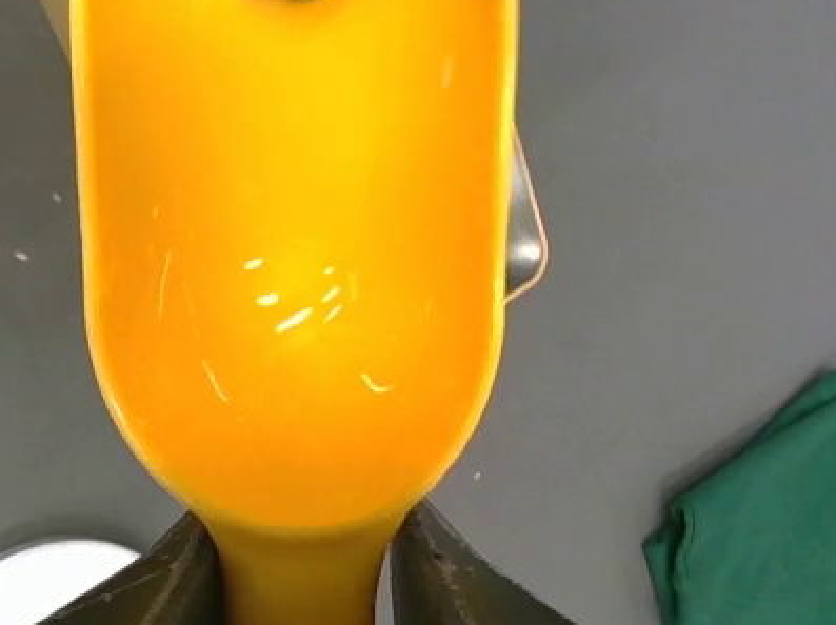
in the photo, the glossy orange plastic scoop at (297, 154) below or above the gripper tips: above
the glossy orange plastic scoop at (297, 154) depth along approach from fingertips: 17 mm
